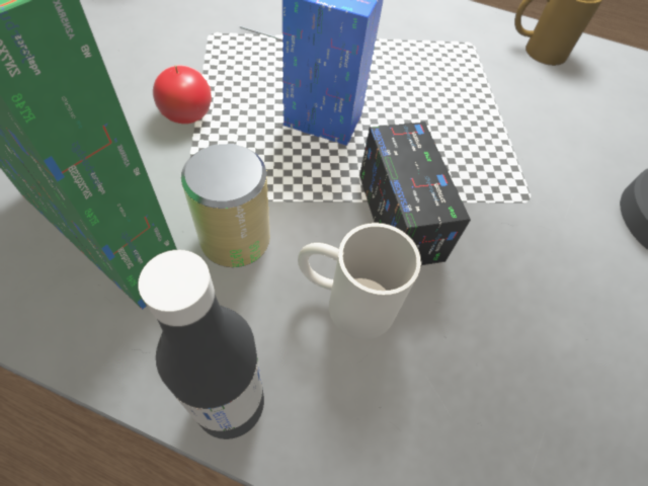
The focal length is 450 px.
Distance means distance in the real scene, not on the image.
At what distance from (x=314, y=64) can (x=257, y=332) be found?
11.46 inches

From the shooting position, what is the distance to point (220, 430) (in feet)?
1.117

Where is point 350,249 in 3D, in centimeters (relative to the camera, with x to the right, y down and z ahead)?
(2.4, 0.6, 40.0)

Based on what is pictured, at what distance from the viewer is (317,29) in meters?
0.451

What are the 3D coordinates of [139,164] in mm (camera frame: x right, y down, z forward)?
(-130, -55, 315)

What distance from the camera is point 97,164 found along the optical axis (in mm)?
286

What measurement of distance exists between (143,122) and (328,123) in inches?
9.26

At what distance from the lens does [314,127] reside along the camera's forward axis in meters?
0.559

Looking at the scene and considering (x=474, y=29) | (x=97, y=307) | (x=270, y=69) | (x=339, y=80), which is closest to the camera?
(x=97, y=307)

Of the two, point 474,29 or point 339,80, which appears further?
point 474,29

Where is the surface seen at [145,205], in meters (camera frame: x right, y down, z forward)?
(-0.138, -0.029, 0.345)

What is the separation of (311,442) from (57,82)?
31.9 cm

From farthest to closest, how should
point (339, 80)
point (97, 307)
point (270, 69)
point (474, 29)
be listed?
point (474, 29) → point (270, 69) → point (339, 80) → point (97, 307)

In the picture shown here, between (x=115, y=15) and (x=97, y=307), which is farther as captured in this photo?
(x=115, y=15)

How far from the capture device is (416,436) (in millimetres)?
387

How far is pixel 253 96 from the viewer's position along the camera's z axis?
0.604 meters

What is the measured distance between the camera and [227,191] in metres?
0.376

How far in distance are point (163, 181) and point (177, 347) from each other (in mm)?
333

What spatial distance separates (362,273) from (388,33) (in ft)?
1.463

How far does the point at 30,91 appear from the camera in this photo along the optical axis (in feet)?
0.743

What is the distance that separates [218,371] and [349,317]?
17.2 centimetres

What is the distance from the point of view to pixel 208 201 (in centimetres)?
37.1

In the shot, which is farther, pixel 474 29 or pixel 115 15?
pixel 474 29
